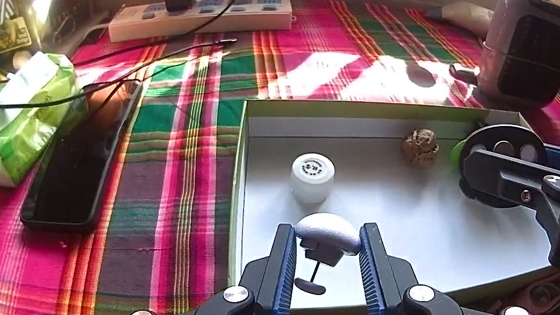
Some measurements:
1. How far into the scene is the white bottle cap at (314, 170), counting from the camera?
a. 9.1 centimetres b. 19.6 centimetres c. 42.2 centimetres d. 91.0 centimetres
b
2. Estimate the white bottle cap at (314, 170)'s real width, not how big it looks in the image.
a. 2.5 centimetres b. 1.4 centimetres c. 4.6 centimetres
a
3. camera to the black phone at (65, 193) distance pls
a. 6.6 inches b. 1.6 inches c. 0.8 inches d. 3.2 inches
a
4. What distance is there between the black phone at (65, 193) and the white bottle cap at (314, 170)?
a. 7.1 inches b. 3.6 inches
a
